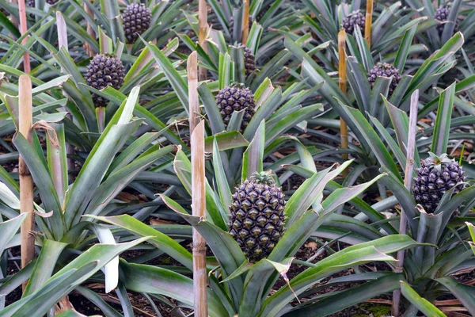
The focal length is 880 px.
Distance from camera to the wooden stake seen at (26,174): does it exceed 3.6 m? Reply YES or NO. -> NO
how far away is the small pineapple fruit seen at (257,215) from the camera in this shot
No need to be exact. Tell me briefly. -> It's 1.6 m away.
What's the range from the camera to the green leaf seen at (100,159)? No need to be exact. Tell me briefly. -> Estimated at 1.8 m.
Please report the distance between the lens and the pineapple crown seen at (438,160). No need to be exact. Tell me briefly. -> 1.8 m from the camera.
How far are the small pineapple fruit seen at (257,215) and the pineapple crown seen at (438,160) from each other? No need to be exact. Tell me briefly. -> Straight line: 0.4 m.
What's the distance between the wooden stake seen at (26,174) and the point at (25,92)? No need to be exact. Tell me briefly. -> It's about 0.2 m.
